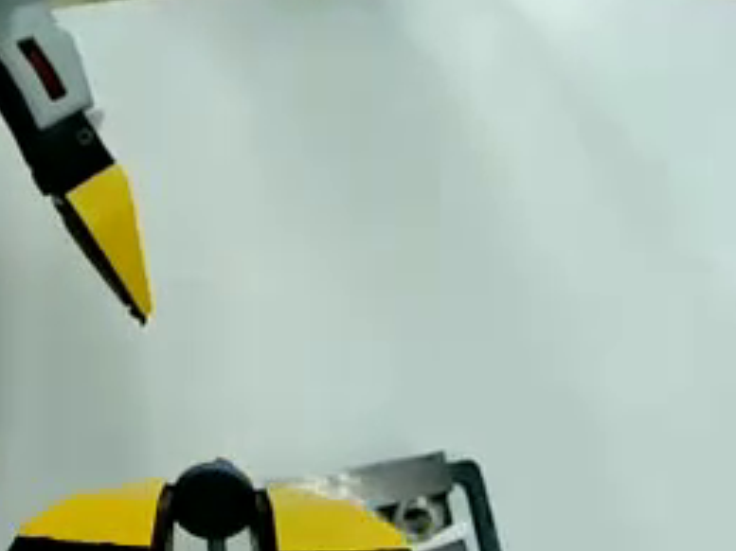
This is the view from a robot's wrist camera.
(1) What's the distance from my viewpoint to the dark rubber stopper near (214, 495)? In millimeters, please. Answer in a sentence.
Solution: The dark rubber stopper near (214, 495) lies at roughly 119mm from the camera.
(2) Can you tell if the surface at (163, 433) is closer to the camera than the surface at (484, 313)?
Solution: yes
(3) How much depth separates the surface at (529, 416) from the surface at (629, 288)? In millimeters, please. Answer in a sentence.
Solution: From the camera, the surface at (629, 288) is more distant than the surface at (529, 416) by 62mm.
